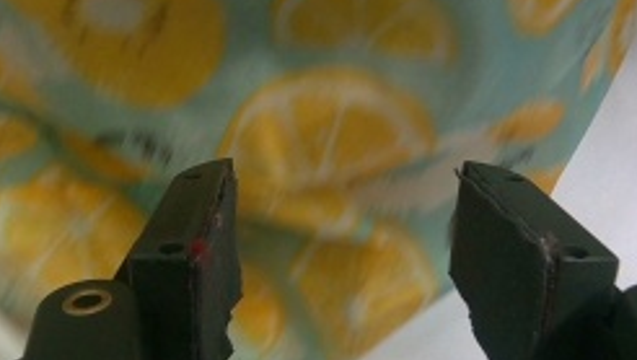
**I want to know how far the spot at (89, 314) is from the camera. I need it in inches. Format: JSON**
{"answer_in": 2.6}

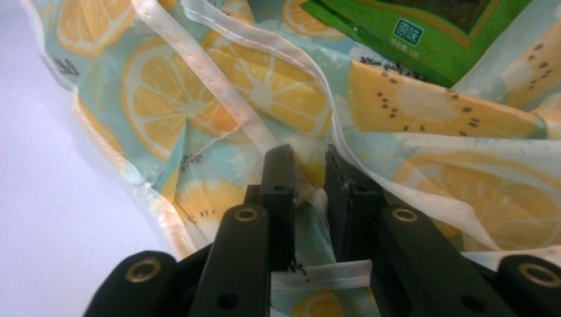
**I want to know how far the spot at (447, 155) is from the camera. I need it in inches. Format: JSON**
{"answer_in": 3.4}

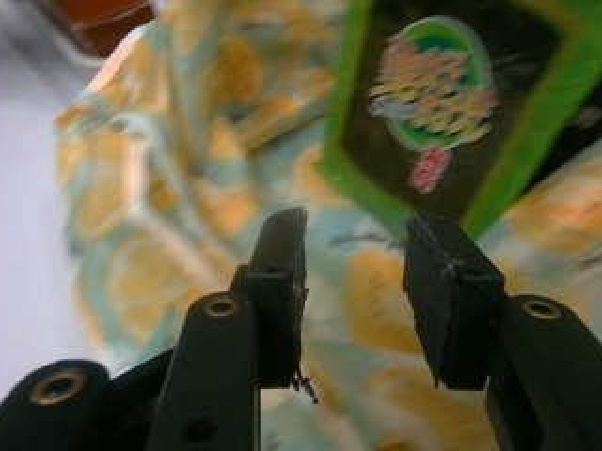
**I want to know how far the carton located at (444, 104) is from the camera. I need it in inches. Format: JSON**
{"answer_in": 6.2}

